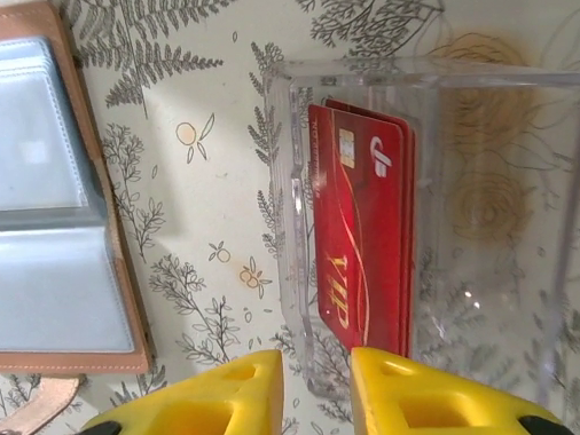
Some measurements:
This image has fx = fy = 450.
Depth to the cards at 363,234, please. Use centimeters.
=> Somewhere near 13.4 cm.
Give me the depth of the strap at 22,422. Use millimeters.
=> About 206 mm from the camera.
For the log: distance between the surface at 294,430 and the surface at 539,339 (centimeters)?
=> About 12.0 cm apart.
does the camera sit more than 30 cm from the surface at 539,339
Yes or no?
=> No
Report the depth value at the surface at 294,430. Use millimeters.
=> The camera is 220 mm from the surface at 294,430.
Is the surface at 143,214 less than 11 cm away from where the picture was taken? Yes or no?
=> No
